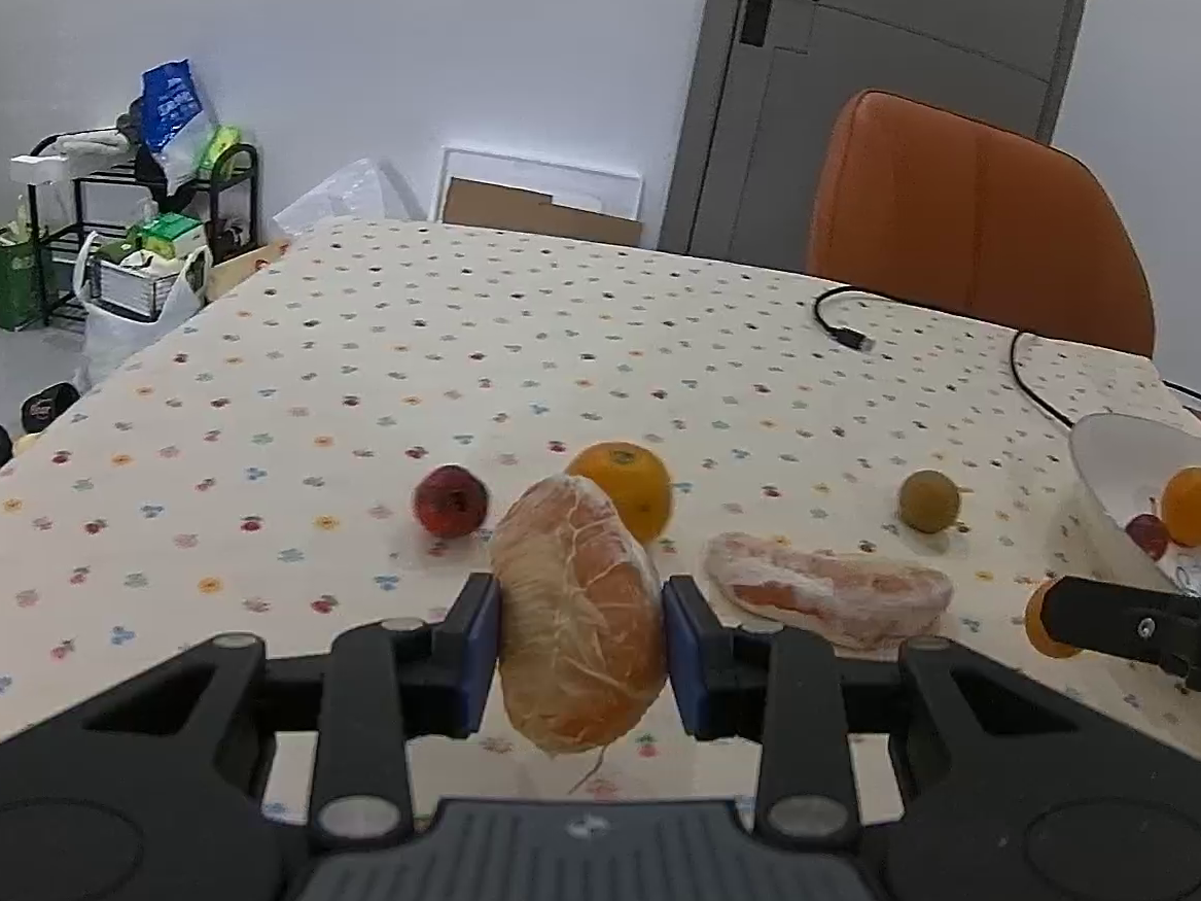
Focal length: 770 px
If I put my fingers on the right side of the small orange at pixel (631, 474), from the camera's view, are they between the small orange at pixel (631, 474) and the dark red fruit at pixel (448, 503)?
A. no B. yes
A. no
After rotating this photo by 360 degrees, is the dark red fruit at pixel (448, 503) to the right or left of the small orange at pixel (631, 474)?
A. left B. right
A. left
